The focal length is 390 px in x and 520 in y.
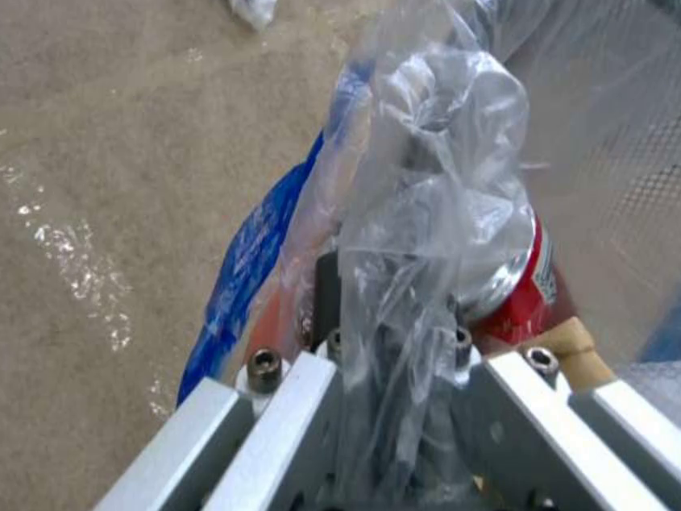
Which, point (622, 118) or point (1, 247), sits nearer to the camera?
point (622, 118)

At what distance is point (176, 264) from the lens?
41.0 centimetres

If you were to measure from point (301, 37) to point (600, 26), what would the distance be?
65.3 centimetres

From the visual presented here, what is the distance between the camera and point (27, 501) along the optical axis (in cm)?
27.8

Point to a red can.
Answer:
[528,300]

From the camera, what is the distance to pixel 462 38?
0.344 ft

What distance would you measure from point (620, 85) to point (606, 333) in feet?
0.35

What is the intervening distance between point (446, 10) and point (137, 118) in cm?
46.9

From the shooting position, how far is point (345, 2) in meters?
0.86

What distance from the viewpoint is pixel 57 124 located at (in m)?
0.43

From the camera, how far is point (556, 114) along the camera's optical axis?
15.8 cm

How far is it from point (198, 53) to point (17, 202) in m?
0.30

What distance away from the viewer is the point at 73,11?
51.4 cm

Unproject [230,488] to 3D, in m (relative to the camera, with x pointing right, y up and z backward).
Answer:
(-0.018, -0.028, -0.064)

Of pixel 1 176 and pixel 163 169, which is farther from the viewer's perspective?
pixel 163 169

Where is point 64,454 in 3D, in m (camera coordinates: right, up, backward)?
(-0.211, -0.114, -0.299)

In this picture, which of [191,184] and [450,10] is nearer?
[450,10]

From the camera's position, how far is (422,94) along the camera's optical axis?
0.10 metres
